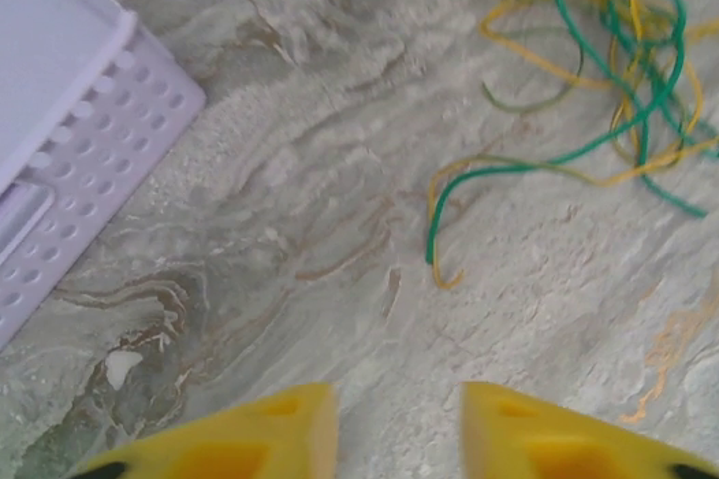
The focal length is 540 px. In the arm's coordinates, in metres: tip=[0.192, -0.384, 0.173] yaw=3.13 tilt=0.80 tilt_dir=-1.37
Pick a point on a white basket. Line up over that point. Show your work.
White basket: at (64, 114)
Spot straight below the gripper: (473, 403)
Offset right in the picture: about -0.158 m
Offset up in the picture: about 0.115 m
Picture right, in the arm's axes = (cos(yaw), sin(yaw)) = (cos(3.13), sin(3.13)) = (-1.000, 0.012)
Picture up, in the arm's axes = (-sin(yaw), cos(yaw)) = (-0.012, -1.000)
Move = offset right * picture right + offset up * picture up = -0.158 * (-1.000, 0.012) + 0.115 * (-0.012, -1.000) = (0.157, -0.117) m
New position = tip + move = (0.192, -0.384) + (0.157, -0.117) = (0.349, -0.501) m
Length of the move = sqrt(0.157^2 + (-0.117)^2) = 0.196 m
Lined up before the move (within 0.02 m)? 0.196 >= 0.02, so no
